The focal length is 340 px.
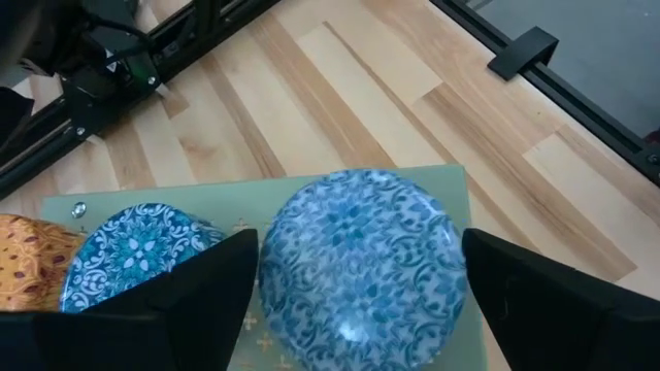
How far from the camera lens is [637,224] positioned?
0.814ft

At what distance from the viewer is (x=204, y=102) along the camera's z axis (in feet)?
1.386

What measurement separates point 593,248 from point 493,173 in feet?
0.300

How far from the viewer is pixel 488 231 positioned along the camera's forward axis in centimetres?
27.6

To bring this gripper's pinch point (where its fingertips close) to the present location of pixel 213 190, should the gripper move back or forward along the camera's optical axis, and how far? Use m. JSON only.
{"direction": "forward", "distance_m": 0.057}

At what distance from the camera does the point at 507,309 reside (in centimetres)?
8.4

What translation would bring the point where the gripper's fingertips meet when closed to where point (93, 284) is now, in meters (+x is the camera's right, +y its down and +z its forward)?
(-0.105, 0.019, 0.022)

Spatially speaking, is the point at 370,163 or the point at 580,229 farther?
the point at 370,163

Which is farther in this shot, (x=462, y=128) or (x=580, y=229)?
(x=462, y=128)

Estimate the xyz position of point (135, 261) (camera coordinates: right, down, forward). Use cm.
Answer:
(-7.8, 2.9, 13.1)

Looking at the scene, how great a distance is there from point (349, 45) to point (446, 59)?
0.112 meters

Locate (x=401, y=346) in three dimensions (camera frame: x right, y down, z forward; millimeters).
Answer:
(18, 40, 85)

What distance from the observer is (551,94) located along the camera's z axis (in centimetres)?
30.2

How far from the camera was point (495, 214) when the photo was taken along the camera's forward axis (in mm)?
279

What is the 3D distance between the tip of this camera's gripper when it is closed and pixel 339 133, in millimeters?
251

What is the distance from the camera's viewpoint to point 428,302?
8.6cm

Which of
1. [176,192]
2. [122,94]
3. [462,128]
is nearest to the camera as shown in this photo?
[176,192]

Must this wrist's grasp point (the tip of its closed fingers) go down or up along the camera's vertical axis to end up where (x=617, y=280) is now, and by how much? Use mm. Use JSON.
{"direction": "down", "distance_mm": 48}

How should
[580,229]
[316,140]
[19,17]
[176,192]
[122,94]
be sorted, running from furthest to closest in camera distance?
1. [122,94]
2. [316,140]
3. [580,229]
4. [19,17]
5. [176,192]

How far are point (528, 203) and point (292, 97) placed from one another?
264 millimetres

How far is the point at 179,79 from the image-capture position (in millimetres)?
452

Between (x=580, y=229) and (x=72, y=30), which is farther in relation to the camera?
(x=72, y=30)

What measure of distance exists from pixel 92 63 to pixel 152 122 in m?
0.091

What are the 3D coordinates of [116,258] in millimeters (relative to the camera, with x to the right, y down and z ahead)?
(-87, 28, 133)

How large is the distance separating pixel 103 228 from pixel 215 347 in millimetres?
95

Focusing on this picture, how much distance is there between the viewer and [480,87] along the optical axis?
323 millimetres
